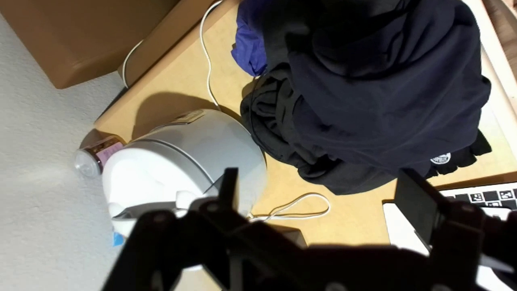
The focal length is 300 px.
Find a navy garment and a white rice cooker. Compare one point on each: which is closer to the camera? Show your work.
Navy garment: pixel (390, 83), depth: about 31.8 cm
White rice cooker: pixel (169, 165), depth: about 46.1 cm
Depths: 31.8 < 46.1
Closer: navy garment
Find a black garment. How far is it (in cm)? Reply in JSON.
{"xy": [347, 178], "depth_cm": 46.0}
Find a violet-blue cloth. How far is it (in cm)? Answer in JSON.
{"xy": [248, 53], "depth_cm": 54.0}
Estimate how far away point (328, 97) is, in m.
0.360
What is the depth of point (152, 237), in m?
0.097
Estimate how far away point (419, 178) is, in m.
0.141
